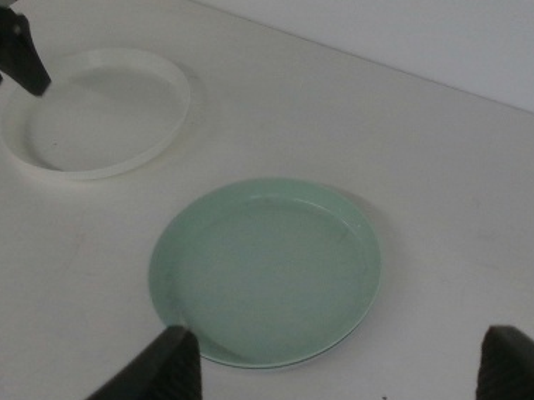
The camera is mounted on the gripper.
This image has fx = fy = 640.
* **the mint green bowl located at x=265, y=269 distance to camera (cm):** 51.9
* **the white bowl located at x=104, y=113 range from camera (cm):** 65.4
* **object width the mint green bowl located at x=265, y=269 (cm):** 18.4
